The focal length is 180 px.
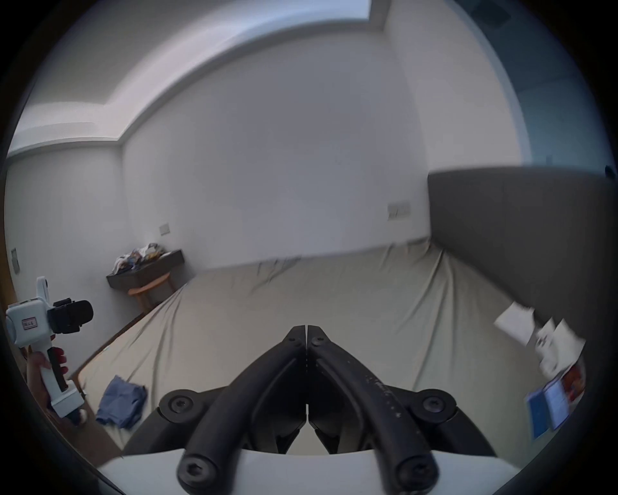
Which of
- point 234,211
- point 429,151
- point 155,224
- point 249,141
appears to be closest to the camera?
point 429,151

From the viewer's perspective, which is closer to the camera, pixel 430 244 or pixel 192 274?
pixel 430 244

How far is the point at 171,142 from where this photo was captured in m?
1.240

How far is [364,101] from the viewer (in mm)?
995

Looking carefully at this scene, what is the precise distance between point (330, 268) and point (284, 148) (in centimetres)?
89.6

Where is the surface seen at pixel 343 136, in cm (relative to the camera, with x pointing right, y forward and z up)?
(24.1, 110.4, 77.5)

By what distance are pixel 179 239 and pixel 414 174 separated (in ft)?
7.043

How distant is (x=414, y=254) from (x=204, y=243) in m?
1.692

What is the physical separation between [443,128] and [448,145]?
0.113m

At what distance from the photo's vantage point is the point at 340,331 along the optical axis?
1.942 ft

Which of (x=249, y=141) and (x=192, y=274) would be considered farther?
(x=192, y=274)

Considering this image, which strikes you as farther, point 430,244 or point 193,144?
point 193,144

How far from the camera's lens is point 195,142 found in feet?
4.027

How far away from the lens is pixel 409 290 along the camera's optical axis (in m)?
0.711

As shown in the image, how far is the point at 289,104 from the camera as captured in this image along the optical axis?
3.504 ft

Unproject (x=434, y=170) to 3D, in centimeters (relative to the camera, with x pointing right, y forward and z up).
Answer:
(87.4, 101.3, 54.1)

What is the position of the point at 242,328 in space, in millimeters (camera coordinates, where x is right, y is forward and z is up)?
(-280, 688, -339)

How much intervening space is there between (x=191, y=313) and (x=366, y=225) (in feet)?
4.158

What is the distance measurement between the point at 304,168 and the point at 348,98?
627 millimetres

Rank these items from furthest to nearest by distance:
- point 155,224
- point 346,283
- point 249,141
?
point 155,224 → point 249,141 → point 346,283

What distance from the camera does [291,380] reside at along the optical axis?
0.069 m

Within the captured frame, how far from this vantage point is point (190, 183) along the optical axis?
1.347 metres

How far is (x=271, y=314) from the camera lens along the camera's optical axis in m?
0.766
